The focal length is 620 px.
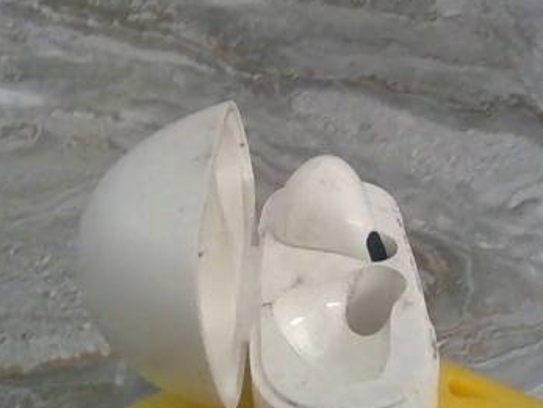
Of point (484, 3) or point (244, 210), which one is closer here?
point (244, 210)

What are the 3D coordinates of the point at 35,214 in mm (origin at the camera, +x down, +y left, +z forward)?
(4, 91, 248)

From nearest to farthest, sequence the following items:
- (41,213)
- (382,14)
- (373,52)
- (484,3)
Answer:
(41,213), (373,52), (382,14), (484,3)

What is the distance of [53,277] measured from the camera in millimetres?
231

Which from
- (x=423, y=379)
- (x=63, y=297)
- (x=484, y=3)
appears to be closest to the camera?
(x=423, y=379)

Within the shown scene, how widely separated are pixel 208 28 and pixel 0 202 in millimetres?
161

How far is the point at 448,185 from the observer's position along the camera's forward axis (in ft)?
1.00

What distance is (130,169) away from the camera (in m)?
0.07

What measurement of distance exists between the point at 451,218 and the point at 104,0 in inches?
8.97

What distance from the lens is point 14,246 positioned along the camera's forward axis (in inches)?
9.35

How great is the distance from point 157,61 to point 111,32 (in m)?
0.03

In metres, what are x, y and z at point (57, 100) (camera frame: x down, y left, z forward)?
(-0.048, 0.099, 0.292)

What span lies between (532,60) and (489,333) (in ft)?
0.79

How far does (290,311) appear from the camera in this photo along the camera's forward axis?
0.231ft

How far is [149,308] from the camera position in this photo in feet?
0.20

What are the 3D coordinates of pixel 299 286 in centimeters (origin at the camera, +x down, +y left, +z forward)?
(1.0, -0.3, 7.4)

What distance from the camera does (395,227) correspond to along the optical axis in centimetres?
8.4

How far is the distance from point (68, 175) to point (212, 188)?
8.23 inches

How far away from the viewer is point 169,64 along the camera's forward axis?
326 millimetres

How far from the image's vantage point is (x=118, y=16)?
34.5 centimetres

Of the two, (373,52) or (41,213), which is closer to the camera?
(41,213)

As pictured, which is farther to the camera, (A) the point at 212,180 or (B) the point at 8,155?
(B) the point at 8,155

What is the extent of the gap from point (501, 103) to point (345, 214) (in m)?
0.32
